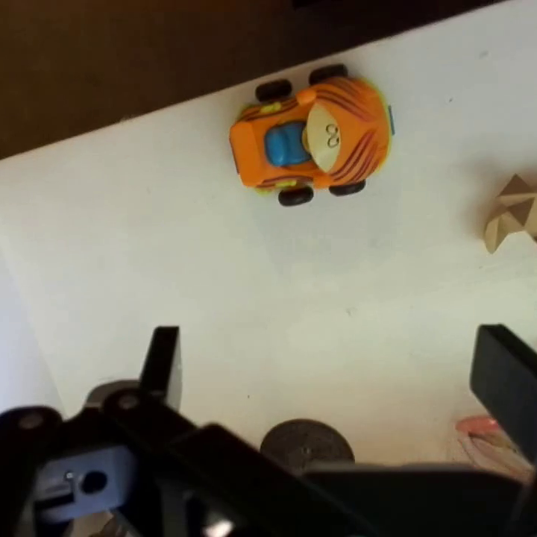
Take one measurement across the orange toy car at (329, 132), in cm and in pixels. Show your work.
True size ≈ 12.0 cm
Edge pixels: (235, 158), (391, 116)
Size in the image = √((391 - 235)² + (158 - 116)²) = 162 px
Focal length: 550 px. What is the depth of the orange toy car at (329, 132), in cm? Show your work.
Depth = focal length × true size / size in the image = 550 × 12.0 / 162 = 40.7 cm
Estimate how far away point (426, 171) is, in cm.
43.3
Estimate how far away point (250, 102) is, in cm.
44.3
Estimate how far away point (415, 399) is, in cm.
49.8
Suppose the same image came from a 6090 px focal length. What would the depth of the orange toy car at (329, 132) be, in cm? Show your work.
Depth = focal length × true size / size in the image = 6090 × 12.0 / 162 = 451.1 cm
